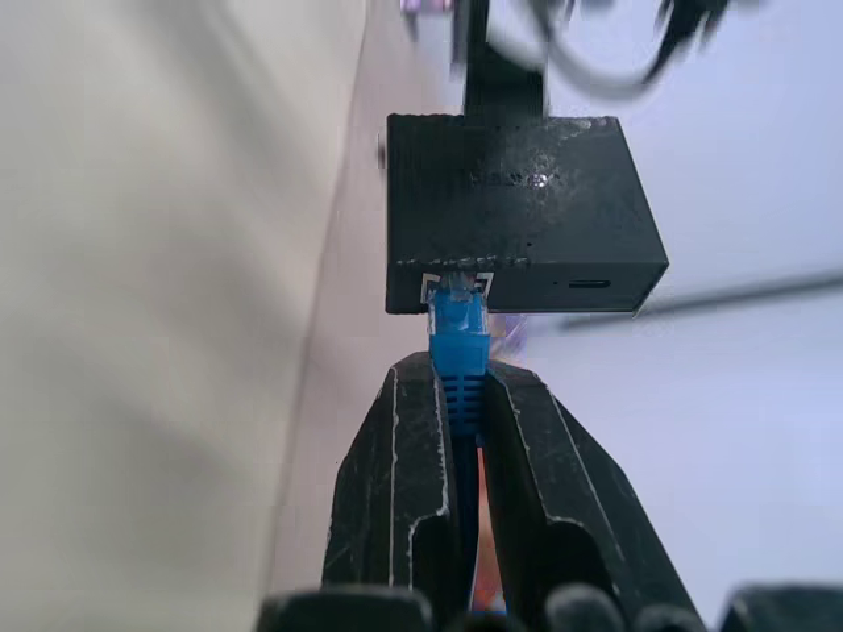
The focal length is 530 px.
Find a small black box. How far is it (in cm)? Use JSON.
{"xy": [531, 203], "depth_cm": 11.3}
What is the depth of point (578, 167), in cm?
11.9
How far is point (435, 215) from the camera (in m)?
0.109
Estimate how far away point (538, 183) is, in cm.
11.6
